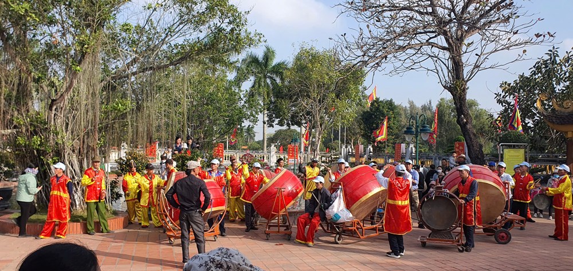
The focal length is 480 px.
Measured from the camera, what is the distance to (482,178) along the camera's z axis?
910cm

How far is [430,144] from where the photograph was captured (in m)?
51.7

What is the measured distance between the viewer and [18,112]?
10.1 meters

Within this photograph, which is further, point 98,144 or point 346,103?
point 346,103

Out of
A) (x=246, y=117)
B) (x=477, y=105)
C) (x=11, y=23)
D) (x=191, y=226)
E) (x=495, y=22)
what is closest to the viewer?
(x=191, y=226)

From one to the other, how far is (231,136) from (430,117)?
36779 millimetres

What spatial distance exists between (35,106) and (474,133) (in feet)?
37.6

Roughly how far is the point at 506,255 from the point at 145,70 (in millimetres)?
8351

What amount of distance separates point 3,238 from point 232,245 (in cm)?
434

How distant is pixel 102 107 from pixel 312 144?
41.7 meters

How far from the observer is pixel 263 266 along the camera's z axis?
7113mm

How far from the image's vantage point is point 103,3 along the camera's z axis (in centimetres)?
962

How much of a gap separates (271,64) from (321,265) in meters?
32.9

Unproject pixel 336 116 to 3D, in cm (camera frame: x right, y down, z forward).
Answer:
(315, -124, 3022)

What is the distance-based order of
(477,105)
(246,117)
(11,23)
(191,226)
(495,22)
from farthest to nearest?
1. (477,105)
2. (246,117)
3. (495,22)
4. (11,23)
5. (191,226)

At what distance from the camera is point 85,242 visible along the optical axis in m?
8.67

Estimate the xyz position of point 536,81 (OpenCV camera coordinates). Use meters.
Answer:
(10.88, -2.37, 20.70)

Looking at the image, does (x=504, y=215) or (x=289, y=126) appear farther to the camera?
(x=289, y=126)

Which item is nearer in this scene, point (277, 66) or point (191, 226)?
point (191, 226)

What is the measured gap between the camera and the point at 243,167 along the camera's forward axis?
1159 cm

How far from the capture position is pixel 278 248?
8.48 m

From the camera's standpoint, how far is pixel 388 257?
7766mm

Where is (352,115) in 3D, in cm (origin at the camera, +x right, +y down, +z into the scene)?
(415, -127, 3006)
